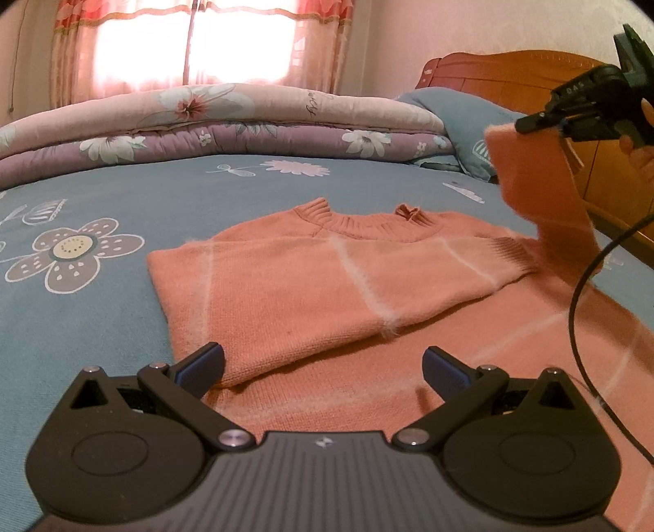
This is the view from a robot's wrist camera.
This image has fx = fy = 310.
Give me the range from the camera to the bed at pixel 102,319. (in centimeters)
About 17.0 cm
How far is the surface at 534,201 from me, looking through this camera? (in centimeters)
About 27.5 cm
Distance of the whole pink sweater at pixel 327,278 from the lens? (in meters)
About 0.218 m
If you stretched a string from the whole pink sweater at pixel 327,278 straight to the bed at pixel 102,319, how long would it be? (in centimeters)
About 16.6 cm
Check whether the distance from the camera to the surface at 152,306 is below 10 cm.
No
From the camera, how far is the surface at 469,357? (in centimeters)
About 17.8 cm
